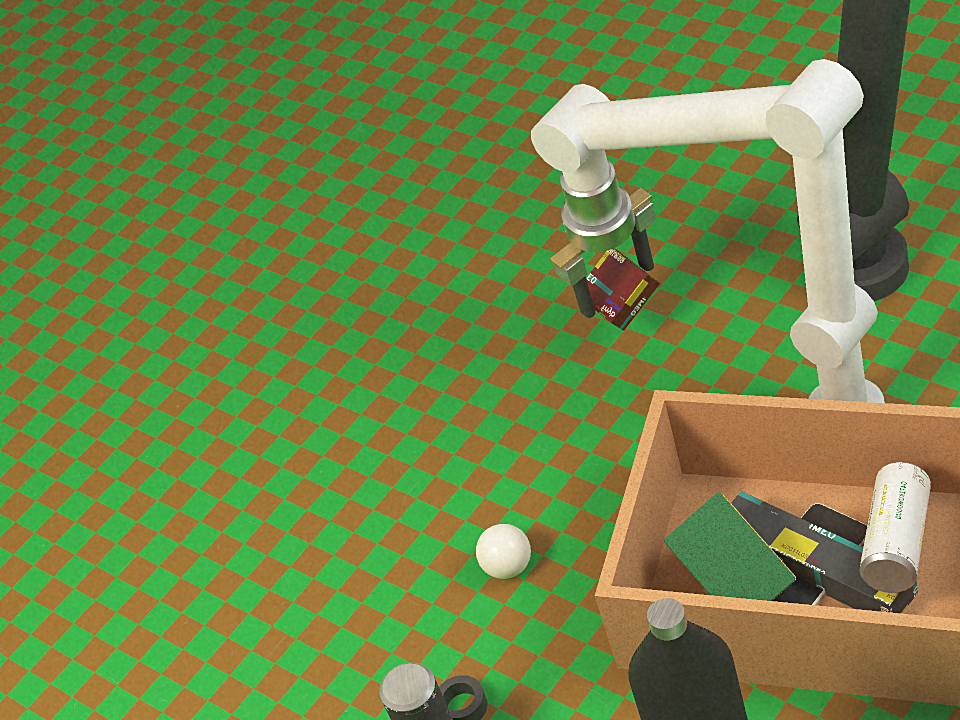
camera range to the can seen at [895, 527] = 1.80 m
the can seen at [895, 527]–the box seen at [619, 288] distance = 0.45 m
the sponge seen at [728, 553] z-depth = 1.85 m
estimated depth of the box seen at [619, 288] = 2.10 m
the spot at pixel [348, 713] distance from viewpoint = 1.91 m
